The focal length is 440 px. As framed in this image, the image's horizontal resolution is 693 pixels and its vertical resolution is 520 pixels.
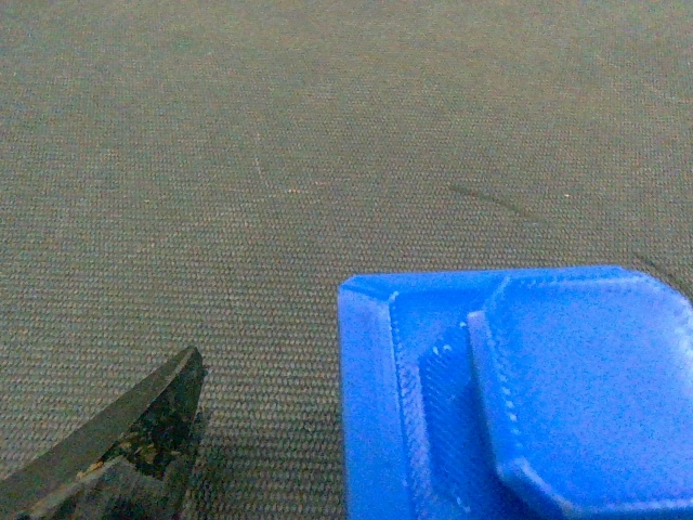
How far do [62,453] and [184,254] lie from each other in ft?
0.300

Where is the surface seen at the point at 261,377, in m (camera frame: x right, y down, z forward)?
(-0.028, 0.031, 0.125)

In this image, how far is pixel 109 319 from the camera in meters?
0.135

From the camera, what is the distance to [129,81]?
0.209 m

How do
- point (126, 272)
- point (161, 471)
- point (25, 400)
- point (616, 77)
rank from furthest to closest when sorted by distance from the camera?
point (616, 77)
point (126, 272)
point (25, 400)
point (161, 471)

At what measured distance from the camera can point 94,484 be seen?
0.201 feet

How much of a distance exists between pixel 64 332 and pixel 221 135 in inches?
3.90

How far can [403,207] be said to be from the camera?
165 millimetres

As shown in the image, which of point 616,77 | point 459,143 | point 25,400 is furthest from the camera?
point 616,77

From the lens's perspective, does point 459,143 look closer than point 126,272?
No

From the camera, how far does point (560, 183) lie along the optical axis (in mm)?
175

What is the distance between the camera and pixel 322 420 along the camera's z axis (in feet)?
0.387

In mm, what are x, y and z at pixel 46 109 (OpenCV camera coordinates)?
(-140, -72, 195)

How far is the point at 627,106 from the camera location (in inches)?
8.21

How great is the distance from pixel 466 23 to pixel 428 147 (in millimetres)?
119

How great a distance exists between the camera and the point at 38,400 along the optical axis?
12.1 cm

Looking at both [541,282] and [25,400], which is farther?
[25,400]

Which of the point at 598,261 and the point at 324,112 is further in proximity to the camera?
the point at 324,112

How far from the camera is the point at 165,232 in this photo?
156 mm

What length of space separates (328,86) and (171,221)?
104mm

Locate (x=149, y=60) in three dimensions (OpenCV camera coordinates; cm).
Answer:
(-10.6, -10.7, 22.0)

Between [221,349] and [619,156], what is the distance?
0.585 feet

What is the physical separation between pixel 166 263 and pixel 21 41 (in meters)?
0.180
